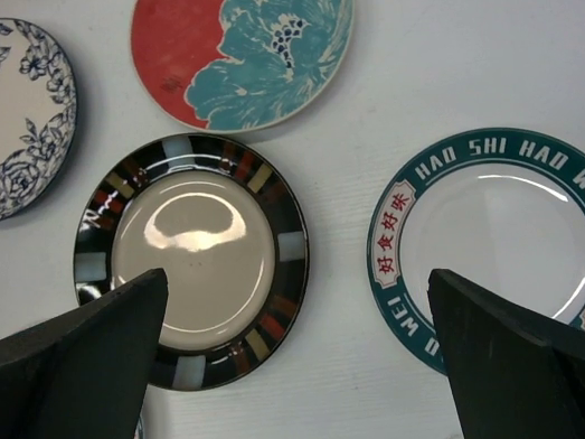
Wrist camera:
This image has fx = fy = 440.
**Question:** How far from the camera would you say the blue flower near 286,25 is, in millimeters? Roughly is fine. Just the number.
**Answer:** 400

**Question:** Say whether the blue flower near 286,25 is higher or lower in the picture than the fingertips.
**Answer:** higher

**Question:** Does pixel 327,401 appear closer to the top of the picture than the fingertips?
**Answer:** no

